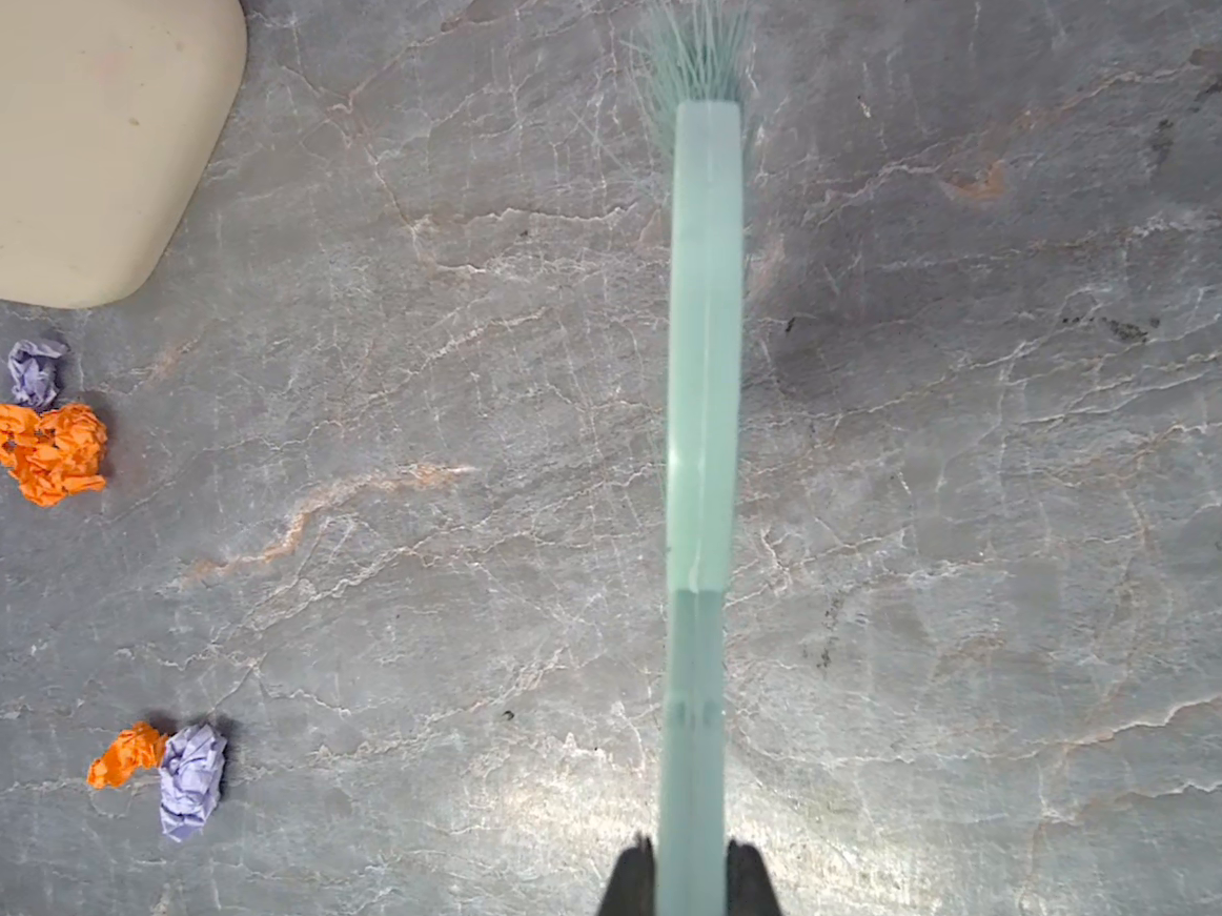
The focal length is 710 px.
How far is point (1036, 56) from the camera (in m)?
0.24
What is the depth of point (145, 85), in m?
0.30
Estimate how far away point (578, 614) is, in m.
0.29
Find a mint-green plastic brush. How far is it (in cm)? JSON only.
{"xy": [703, 384], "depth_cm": 9.6}
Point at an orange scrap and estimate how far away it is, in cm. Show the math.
Pixel: (43, 445)
Opposite edges: (26, 497), (34, 410)
Apparent size = sqrt((34 - 26)**2 + (497 - 410)**2) = 87 px
Real size ~ 4.3 cm
Distance from the camera = focal length * real size / apparent size = 710 * 4.3 / 87 = 35.1 cm
